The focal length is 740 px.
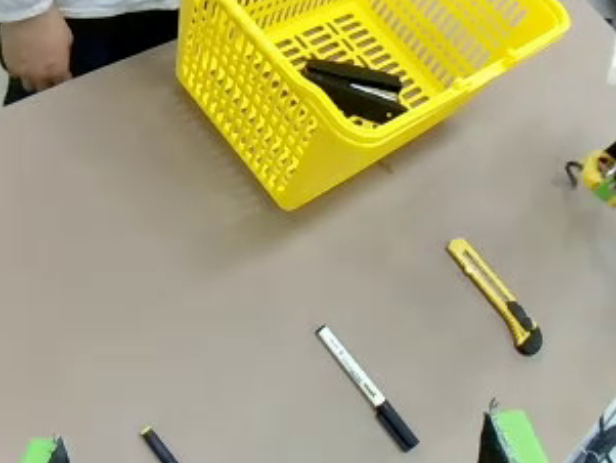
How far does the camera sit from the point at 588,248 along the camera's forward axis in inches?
33.48

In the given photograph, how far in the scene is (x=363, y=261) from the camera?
28.49 inches

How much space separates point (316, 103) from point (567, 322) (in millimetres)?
421

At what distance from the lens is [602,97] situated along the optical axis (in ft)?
3.30

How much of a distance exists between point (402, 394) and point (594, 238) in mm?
354

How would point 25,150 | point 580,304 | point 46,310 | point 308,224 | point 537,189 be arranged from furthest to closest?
point 537,189, point 580,304, point 308,224, point 25,150, point 46,310

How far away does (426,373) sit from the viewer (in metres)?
0.69

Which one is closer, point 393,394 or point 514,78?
point 393,394

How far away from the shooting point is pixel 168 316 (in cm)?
62.6

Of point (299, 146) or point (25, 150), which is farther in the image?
point (25, 150)

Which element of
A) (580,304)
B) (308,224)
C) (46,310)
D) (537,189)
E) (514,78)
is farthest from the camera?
(514,78)

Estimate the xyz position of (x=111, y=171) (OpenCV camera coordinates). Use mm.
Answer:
(-181, -56, 668)

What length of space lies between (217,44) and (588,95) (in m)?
0.61

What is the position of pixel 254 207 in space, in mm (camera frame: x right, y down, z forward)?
(-50, -22, 706)

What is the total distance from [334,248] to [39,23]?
36.8 centimetres

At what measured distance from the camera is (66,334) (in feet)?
1.92

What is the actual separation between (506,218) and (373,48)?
9.85 inches

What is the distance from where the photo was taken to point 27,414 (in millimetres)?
543

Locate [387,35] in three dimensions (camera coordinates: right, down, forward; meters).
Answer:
(0.099, -0.234, 0.871)

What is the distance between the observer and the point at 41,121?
662 millimetres

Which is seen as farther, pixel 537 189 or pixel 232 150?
pixel 537 189

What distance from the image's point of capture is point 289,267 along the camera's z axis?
2.263ft

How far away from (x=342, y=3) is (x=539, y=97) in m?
0.29
